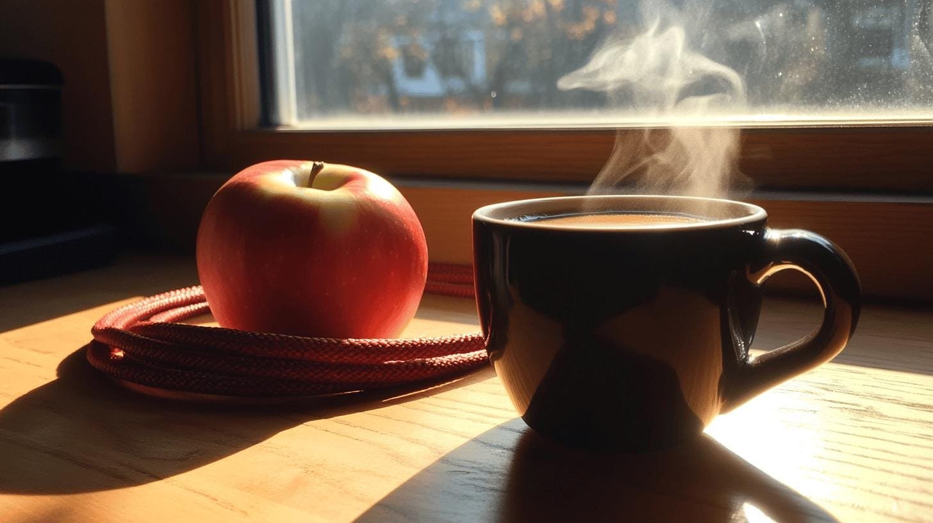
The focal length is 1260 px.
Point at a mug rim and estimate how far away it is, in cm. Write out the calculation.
Location: (542, 225)
Opposite edges: (475, 214), (766, 214)
Span in pixels = 766 - 475 = 291 px
Real span: about 8.9 cm
Depth = focal length * real span / span in pixels = 1260 * 8.9 / 291 = 38.5 cm
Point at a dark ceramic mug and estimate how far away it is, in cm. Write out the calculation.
Location: (644, 314)
Opposite edges: (482, 320), (859, 306)
Span in pixels = sqrt((859 - 482)^2 + (320 - 306)^2) = 377 px
Real span: about 11.2 cm
Depth = focal length * real span / span in pixels = 1260 * 11.2 / 377 = 37.4 cm
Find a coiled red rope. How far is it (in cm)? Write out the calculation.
Location: (269, 356)
Opposite edges: (87, 350), (484, 350)
Span in pixels = 484 - 87 = 397 px
Real span: about 14.7 cm
Depth = focal length * real span / span in pixels = 1260 * 14.7 / 397 = 46.7 cm
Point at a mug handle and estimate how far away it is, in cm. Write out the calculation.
Location: (833, 318)
Opposite edges: (728, 410), (828, 240)
Span in pixels = sqrt((828 - 728)^2 + (410 - 240)^2) = 197 px
Real span: about 5.9 cm
Depth = focal length * real span / span in pixels = 1260 * 5.9 / 197 = 37.7 cm
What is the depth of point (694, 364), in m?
0.372
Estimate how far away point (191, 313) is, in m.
0.591
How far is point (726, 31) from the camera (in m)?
0.671
